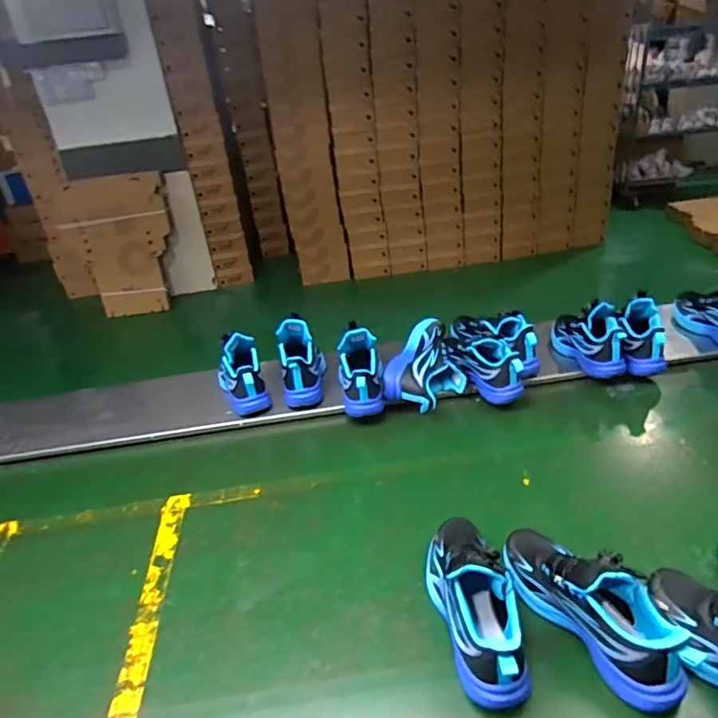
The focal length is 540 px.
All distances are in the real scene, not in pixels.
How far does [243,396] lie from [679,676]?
0.82 metres

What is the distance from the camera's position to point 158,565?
0.83 metres

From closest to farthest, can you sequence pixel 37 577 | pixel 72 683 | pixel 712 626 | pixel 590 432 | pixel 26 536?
pixel 712 626 < pixel 72 683 < pixel 37 577 < pixel 26 536 < pixel 590 432

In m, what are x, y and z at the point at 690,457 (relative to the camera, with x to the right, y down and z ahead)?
(0.573, 0.170, 0.935)

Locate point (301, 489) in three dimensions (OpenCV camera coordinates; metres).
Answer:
(-0.098, 0.225, 0.933)

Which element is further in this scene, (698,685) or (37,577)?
(37,577)

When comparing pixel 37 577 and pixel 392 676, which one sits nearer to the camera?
pixel 392 676

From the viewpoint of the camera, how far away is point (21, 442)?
3.730 ft

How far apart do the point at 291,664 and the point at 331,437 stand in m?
0.48

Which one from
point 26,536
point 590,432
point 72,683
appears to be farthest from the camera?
point 590,432

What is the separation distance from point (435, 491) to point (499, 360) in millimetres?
295

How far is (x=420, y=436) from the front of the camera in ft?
3.61

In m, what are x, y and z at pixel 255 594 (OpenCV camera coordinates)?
(-0.148, 0.338, 0.776)

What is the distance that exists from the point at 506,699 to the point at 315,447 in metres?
0.60

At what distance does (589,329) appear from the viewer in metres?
1.10

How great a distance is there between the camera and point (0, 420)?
121.8 centimetres

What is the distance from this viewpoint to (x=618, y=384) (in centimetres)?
112.2

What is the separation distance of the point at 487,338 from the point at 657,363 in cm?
34.1

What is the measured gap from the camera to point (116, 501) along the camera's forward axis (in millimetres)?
1005

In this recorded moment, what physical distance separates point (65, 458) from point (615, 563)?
992 mm

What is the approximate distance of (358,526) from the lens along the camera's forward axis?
0.86m

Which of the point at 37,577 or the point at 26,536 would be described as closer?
the point at 37,577

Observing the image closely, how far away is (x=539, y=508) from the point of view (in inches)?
34.10
